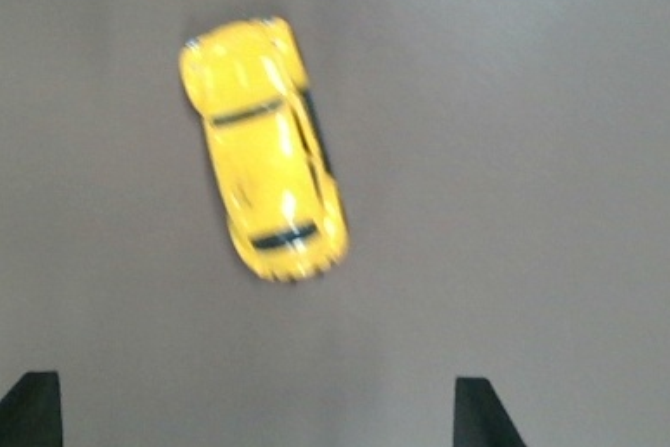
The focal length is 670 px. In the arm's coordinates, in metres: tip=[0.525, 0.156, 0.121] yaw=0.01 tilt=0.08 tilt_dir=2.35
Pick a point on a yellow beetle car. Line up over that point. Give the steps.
Yellow beetle car: at (243, 73)
Spot straight below the gripper: (291, 285)
Gap right in the picture ≈ -0.015 m
Gap up in the picture ≈ 0.081 m
Picture right, in the arm's axes = (cos(yaw), sin(yaw)) = (cos(0.01), sin(0.01)) = (1.000, 0.010)
Picture up, in the arm's axes = (-sin(yaw), cos(yaw)) = (-0.010, 1.000)
Move = gap right × picture right + gap up × picture up = -0.015 × (1.000, 0.010) + 0.081 × (-0.010, 1.000) = (-0.016, 0.081) m
Goal = tip + move = (0.525, 0.156) + (-0.016, 0.081) = (0.509, 0.237) m
Distance to move = √((-0.016)² + 0.081²) = 0.083 m
Lined up before moving (within 0.02 m)? 0.083 ≥ 0.02, so no
